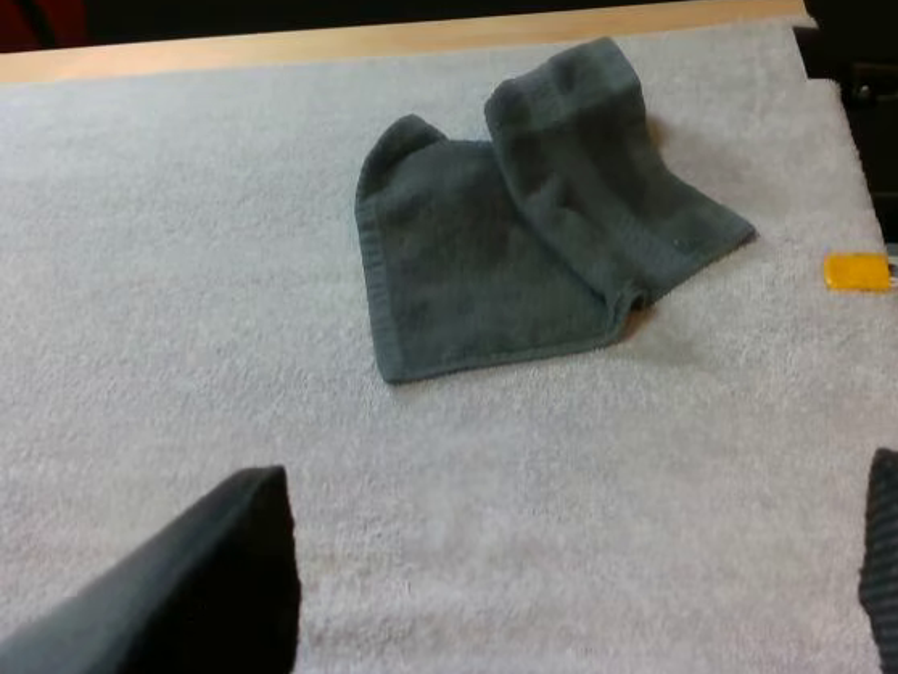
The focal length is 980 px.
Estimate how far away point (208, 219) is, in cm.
66.5
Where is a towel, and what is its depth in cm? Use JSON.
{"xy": [517, 248], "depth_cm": 57.2}
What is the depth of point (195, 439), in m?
0.523
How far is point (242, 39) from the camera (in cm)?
83.3
